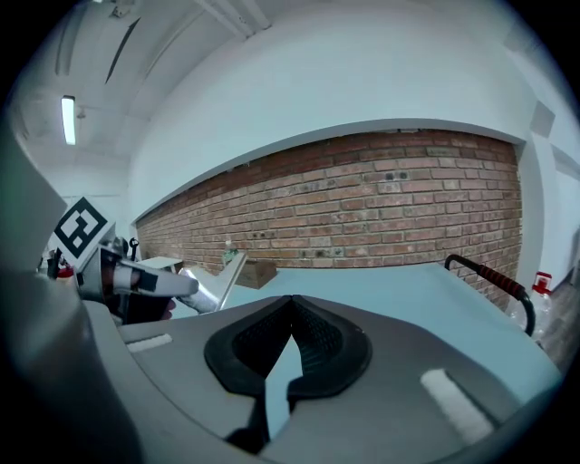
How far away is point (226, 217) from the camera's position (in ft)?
3.051

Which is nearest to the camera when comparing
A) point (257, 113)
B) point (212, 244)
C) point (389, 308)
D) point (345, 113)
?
point (389, 308)

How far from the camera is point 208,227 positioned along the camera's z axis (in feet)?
3.334

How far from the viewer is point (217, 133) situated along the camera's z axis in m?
0.718

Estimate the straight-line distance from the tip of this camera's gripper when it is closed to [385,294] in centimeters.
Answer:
47.1

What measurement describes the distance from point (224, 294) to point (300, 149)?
748 mm

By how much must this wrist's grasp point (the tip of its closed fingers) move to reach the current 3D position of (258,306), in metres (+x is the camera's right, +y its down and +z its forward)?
(-0.016, 0.000, -0.021)

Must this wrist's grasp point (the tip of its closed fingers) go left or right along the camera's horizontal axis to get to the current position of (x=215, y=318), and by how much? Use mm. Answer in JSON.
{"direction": "left", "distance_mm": 37}

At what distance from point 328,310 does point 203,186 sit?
4.123 feet

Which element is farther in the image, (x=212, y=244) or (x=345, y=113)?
(x=212, y=244)

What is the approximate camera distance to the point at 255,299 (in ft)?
1.599

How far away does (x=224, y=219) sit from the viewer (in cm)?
93.8

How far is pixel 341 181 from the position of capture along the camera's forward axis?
63.2 centimetres

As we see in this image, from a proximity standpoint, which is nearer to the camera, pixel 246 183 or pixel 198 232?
pixel 246 183

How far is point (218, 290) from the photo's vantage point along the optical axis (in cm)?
17.6

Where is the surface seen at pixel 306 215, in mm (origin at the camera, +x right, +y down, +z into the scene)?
(80, -78, 714)

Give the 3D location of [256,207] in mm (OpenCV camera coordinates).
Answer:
(-220, -136, 825)

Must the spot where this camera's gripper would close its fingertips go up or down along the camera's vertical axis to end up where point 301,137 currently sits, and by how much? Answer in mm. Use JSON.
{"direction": "up", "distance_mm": 485}

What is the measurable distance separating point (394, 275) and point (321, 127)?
2.362 feet

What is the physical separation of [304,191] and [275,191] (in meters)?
0.172

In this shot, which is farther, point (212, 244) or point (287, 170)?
point (212, 244)

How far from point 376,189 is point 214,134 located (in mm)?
1028

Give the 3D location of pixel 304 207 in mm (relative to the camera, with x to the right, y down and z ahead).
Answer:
(66, -121, 715)

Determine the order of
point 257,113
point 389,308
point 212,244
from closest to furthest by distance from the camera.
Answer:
point 389,308
point 257,113
point 212,244

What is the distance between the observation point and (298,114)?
0.528m

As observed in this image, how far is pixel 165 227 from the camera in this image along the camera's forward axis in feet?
4.516

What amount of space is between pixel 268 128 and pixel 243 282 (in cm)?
76.2
